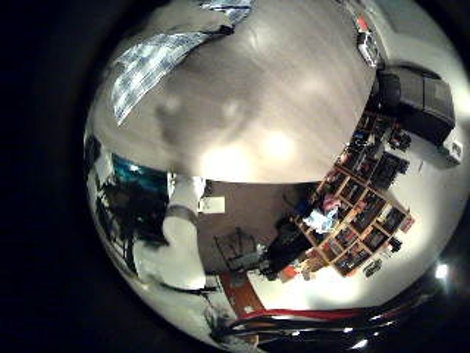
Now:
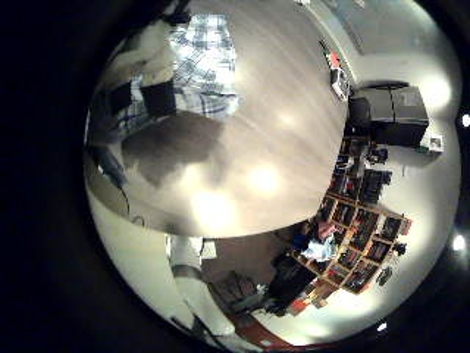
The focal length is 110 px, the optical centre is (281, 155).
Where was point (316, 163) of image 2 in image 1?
[332, 124]
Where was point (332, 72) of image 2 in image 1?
[360, 35]
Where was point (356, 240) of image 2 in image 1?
[357, 221]
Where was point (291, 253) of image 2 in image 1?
[294, 219]
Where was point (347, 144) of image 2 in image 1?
[370, 121]
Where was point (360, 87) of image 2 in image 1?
[392, 64]
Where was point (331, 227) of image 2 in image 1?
[336, 201]
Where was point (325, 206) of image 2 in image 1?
[336, 180]
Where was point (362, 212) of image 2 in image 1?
[370, 195]
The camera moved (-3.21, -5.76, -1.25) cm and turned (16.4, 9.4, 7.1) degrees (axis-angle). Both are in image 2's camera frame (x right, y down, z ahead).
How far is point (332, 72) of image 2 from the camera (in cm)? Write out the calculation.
In image 1: (360, 35)
Lens distortion: too large to triangulate
Depth by eye ≈ 49.0 cm
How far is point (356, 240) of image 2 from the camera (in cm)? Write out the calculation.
In image 1: (357, 221)
Lens distortion: too large to triangulate
Depth by eye ≈ 139.4 cm
